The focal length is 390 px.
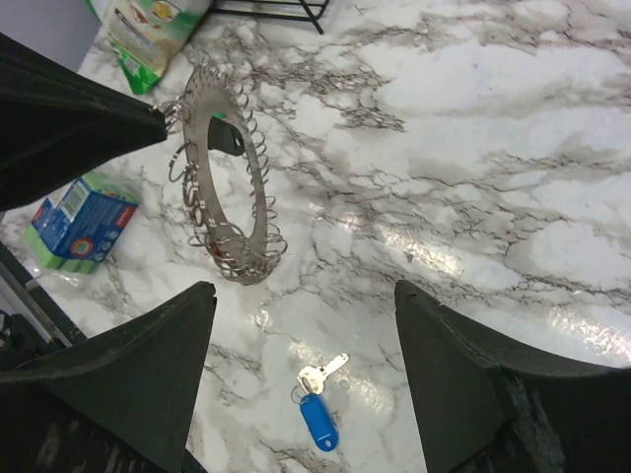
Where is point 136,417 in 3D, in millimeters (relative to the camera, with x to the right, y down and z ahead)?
(-41, 40, 86)

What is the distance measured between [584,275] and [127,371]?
30.2cm

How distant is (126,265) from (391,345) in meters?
0.34

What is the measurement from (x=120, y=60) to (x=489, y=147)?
473mm

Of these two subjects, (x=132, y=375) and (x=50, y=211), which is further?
(x=50, y=211)

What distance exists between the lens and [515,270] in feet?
0.97

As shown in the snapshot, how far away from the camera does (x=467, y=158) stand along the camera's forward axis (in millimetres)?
327

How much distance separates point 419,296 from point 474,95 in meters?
0.28

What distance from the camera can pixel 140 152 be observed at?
507 mm

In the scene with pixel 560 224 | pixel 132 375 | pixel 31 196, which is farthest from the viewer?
pixel 560 224

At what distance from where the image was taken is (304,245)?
0.38 meters

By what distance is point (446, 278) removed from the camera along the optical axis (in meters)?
0.32

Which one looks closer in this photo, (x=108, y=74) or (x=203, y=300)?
(x=203, y=300)

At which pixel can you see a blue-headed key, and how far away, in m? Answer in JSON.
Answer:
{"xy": [317, 419], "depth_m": 0.331}

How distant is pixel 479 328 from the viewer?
9.5 centimetres

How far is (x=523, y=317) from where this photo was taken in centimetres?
28.6

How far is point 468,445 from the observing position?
0.254 ft

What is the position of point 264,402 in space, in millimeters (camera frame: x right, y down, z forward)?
(-50, 153, 361)

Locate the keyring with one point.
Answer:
[232, 187]
